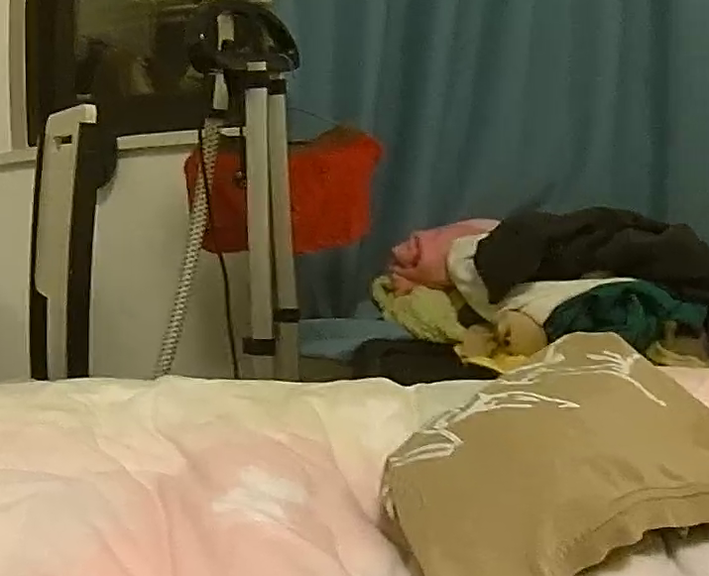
<question>What's the depth to point 218,247?
Options: 0.83m | 1.32m</question>
<answer>1.32m</answer>
<question>Using depth, how far is point 218,247 from point 207,436?
Options: 0.82m | 1.49m</question>
<answer>0.82m</answer>
<question>Could you check which is nearer to the camera, point 207,436 or point 318,101?
Options: point 318,101 | point 207,436</question>
<answer>point 207,436</answer>
<question>Which is closer to where the photo was taken from, point 72,393 or point 246,144?
Options: point 246,144 | point 72,393</question>
<answer>point 72,393</answer>
<question>Measure how far point 299,360 and point 318,101 are from each other.
Options: 1.09m | 0.29m | 0.57m</question>
<answer>0.57m</answer>
<question>I'm wondering how far point 321,96 is from point 246,144.
Options: 0.51m | 1.00m | 0.13m | 0.26m</question>
<answer>0.51m</answer>
